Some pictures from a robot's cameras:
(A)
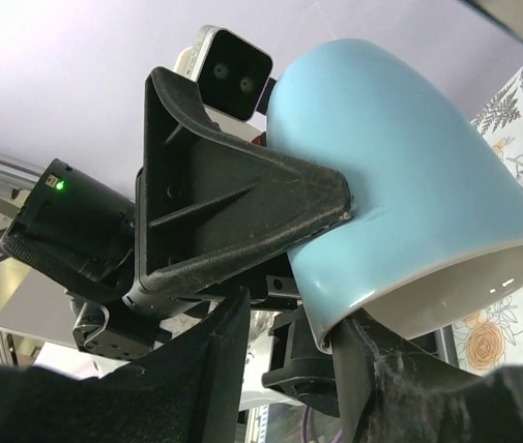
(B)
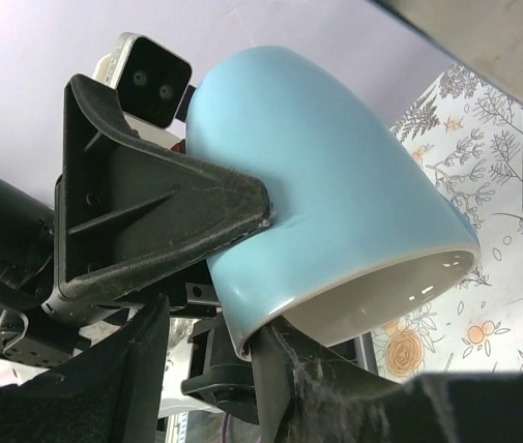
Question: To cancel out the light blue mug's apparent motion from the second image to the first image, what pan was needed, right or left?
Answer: Right

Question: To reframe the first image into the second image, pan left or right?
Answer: Right

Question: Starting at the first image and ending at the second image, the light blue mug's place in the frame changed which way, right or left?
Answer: Left

